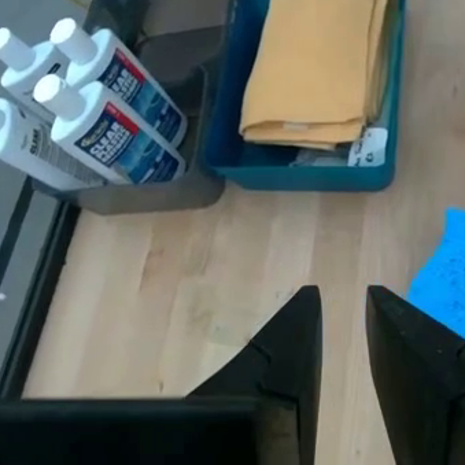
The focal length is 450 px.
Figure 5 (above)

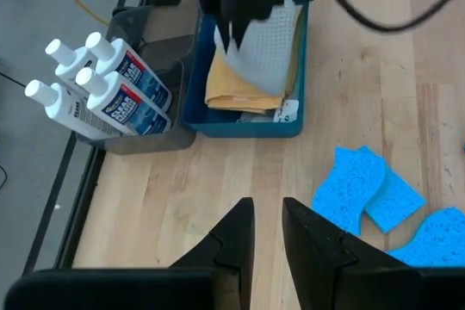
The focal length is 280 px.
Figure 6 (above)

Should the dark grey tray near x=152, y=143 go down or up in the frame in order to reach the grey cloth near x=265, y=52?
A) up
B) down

A

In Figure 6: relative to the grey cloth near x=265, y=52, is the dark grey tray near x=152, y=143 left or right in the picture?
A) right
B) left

B

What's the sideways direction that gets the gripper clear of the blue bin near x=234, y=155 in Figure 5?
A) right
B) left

A

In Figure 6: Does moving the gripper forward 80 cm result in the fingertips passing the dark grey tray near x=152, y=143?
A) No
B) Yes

B

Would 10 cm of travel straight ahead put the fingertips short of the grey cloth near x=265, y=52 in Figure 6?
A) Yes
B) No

A

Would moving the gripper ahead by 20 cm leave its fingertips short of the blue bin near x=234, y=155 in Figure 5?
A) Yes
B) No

A

